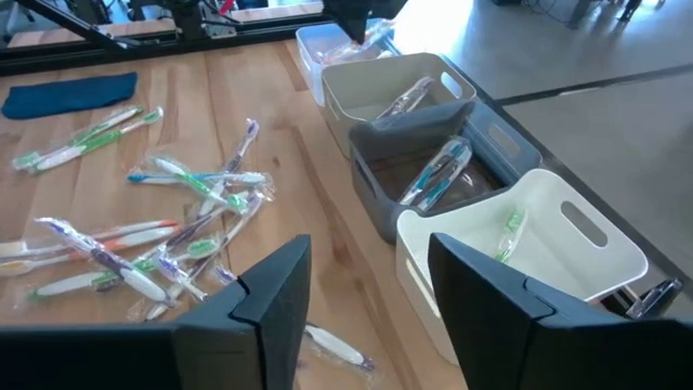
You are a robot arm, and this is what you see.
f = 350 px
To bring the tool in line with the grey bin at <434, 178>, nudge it right.
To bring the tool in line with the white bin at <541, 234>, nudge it right.
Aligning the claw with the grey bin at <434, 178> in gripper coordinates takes 10.5 centimetres right and 8.8 centimetres down.
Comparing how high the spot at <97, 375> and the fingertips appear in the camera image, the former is lower.
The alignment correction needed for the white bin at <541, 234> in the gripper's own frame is 21.7 centimetres right and 13.3 centimetres down.
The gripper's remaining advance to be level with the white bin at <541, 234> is 26.6 centimetres.
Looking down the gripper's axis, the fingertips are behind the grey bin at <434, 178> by 33.6 centimetres.
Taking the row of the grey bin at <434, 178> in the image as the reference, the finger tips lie below it.
